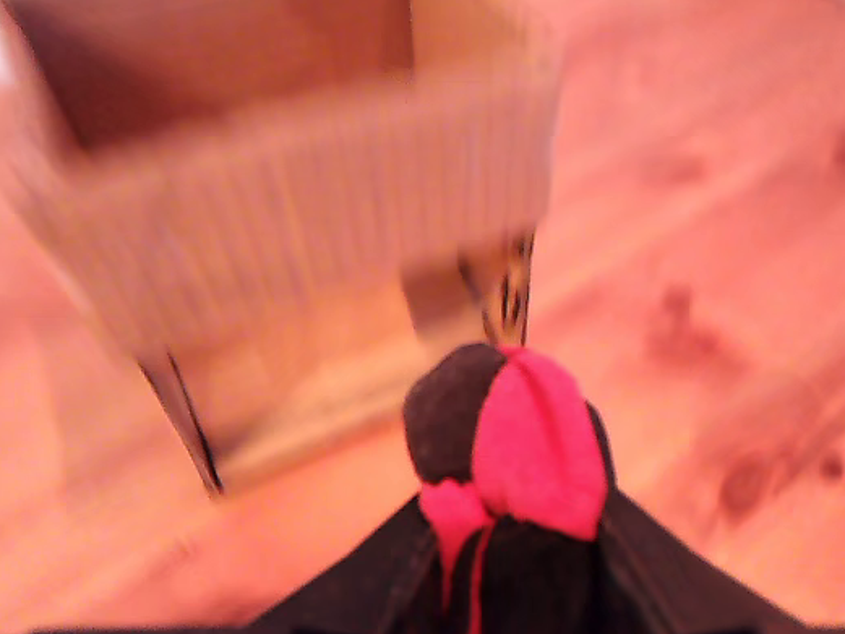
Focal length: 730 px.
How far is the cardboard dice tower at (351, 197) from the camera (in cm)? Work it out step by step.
Real span: about 15.6 cm
Edge pixels: (48, 251), (551, 163)
Span in pixels = sqrt((551 - 48)^2 + (251 - 163)^2) = 511 px
Depth = focal length * real span / span in pixels = 730 * 15.6 / 511 = 22.3 cm
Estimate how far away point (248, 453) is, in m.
0.325
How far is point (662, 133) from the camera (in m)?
0.478
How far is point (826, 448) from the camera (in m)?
0.340
